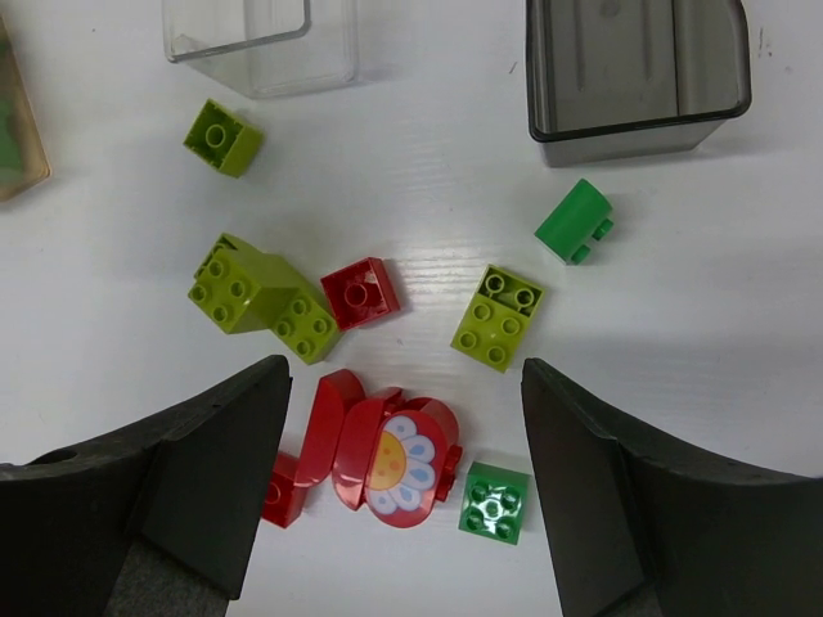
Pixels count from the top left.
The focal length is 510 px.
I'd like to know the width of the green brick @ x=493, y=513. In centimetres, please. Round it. 3 cm
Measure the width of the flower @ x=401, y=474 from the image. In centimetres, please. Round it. 3 cm
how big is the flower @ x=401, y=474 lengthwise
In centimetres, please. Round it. 5 cm
